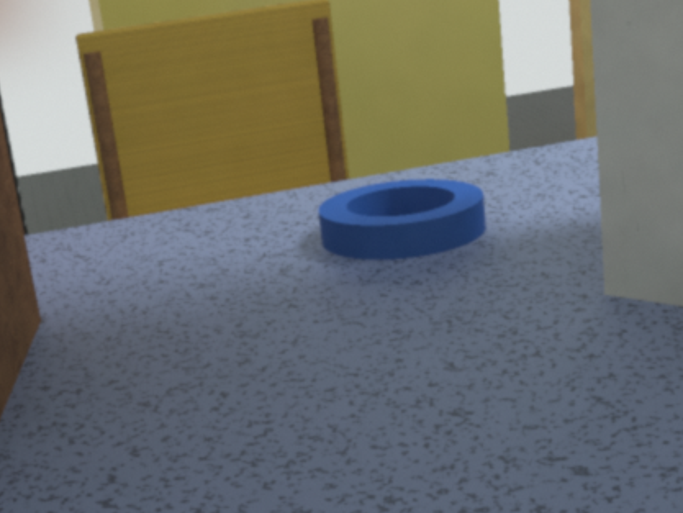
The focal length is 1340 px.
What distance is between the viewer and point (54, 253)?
0.990 metres

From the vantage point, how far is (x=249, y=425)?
2.142 feet

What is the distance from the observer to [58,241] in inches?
40.16

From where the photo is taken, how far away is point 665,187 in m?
0.727

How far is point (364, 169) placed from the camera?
9.613 ft

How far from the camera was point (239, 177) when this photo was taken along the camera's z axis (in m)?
2.271

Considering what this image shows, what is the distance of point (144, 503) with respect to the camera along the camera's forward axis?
1.917ft

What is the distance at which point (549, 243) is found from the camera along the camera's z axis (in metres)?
0.879
